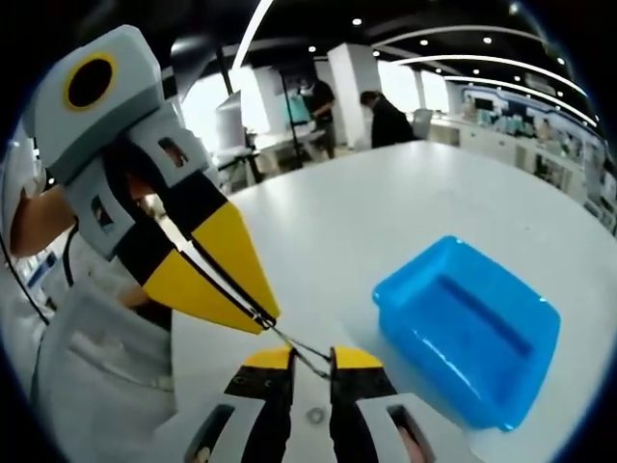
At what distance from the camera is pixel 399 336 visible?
14.7cm

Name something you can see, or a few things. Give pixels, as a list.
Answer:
- thin metal tweezers [293,344]

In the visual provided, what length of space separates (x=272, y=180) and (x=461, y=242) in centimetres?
61.6

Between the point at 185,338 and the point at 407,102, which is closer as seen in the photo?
the point at 185,338

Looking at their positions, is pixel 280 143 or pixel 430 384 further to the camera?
pixel 280 143

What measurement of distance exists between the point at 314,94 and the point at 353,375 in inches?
97.09

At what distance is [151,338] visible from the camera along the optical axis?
0.19 meters

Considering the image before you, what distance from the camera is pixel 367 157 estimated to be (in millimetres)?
694

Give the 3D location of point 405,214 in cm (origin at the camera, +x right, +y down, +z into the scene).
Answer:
(17.1, -5.6, 34.2)

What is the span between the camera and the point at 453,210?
32.0 centimetres

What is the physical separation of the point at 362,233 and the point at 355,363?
0.847 feet

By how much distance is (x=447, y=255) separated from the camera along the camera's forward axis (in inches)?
7.62

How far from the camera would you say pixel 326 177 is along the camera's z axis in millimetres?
578

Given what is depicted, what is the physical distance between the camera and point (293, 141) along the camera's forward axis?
70.85 inches

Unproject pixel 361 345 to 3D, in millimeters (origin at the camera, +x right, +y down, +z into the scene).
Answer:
(48, 96, 175)

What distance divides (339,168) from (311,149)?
166.8cm

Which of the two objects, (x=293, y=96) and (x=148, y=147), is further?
(x=293, y=96)

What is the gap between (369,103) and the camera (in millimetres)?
1407
